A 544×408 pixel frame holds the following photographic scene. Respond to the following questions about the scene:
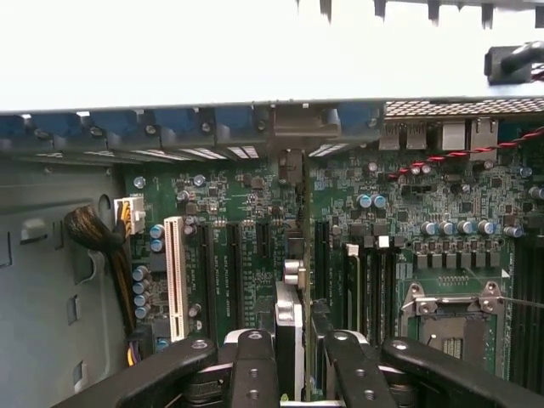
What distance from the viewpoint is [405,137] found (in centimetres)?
21.8

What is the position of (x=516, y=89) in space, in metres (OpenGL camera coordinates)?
(0.062, 0.030, -0.083)

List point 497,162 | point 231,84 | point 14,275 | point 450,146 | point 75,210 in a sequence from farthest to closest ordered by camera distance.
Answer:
point 497,162, point 450,146, point 75,210, point 14,275, point 231,84

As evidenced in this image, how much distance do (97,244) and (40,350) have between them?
0.054 meters

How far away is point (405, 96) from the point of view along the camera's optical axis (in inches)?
3.26

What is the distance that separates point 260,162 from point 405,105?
101mm

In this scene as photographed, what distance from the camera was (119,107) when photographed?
0.271ft

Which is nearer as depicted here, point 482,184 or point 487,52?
point 487,52

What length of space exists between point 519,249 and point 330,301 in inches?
5.50

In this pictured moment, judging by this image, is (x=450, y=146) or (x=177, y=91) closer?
(x=177, y=91)

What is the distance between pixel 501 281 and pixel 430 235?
64mm

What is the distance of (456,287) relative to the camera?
0.788 ft

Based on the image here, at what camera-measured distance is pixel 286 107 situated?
0.122m

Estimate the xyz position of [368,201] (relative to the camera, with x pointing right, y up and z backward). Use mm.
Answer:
(66, 4, -227)

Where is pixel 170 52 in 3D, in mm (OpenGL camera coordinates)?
(-24, 38, -81)

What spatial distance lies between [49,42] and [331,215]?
0.188 meters

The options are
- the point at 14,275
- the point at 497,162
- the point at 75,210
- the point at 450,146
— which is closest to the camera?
the point at 14,275

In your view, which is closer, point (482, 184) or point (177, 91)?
point (177, 91)

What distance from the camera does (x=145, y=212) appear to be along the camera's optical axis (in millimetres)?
234

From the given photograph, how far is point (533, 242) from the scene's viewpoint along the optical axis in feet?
0.731

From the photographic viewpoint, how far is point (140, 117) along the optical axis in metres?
0.121

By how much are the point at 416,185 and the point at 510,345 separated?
0.472ft

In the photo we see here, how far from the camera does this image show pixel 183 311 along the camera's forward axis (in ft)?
0.752
